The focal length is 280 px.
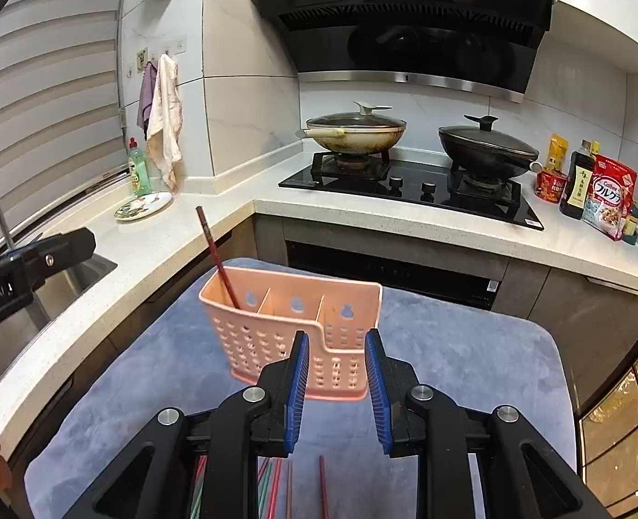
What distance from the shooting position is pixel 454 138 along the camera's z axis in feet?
2.197

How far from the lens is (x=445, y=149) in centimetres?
74.5

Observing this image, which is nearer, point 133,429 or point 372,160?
point 133,429

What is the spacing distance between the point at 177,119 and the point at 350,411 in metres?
0.857

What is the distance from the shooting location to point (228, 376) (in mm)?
358

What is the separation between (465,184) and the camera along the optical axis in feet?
2.559

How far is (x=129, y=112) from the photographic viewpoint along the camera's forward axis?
77.4 cm

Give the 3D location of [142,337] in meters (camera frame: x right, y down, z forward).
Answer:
(-0.307, 0.131, 0.409)

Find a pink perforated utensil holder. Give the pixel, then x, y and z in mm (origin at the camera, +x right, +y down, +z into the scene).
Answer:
(266, 324), at (-51, 62, 264)

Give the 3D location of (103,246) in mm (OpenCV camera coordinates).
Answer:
(-563, -40, 584)

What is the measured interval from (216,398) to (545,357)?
505 millimetres

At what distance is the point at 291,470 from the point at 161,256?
462 mm

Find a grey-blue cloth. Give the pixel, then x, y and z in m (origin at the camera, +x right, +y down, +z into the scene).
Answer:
(450, 366), at (0.186, 0.151, 0.355)

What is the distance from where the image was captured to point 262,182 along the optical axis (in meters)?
0.865

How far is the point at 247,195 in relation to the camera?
0.781 meters

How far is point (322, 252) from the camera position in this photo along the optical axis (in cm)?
77.4

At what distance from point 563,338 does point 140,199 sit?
1.397 meters

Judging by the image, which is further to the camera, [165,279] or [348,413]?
[165,279]
